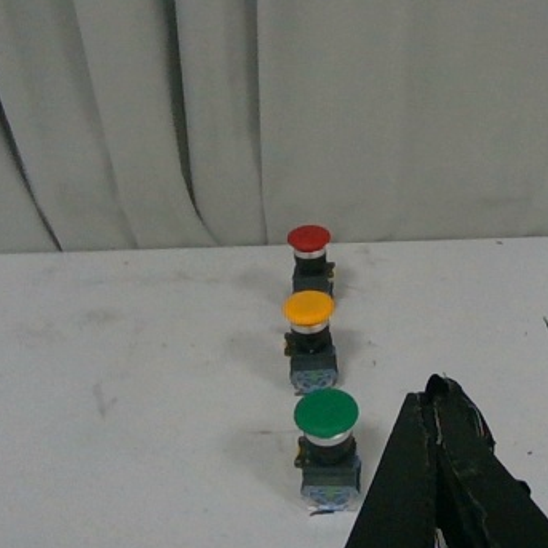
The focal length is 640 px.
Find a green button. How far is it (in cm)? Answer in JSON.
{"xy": [328, 411], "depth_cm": 37.0}
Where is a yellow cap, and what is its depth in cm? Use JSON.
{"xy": [307, 307], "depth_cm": 46.1}
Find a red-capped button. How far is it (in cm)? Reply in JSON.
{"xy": [310, 238], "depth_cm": 55.0}
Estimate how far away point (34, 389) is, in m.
0.510
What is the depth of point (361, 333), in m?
0.558
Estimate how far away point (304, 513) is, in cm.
40.3
